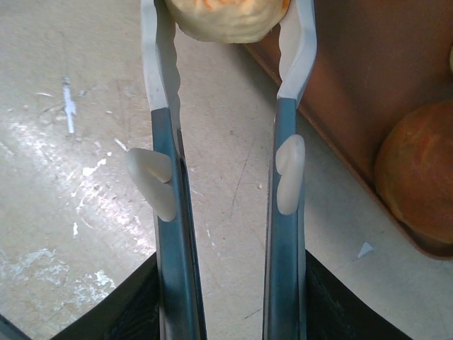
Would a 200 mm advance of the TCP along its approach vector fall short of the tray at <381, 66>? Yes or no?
No
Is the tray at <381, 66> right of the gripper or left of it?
Hmm, right.
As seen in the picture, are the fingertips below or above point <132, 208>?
In the picture, the fingertips are below point <132, 208>.
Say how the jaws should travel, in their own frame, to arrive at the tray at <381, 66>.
It's 10.5 cm to the right, 4.7 cm up and 13.5 cm forward in the gripper's frame.
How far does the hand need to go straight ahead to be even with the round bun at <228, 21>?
It's 5.7 cm.
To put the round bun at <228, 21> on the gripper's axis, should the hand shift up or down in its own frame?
Move up.
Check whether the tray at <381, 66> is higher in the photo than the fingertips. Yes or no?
Yes.
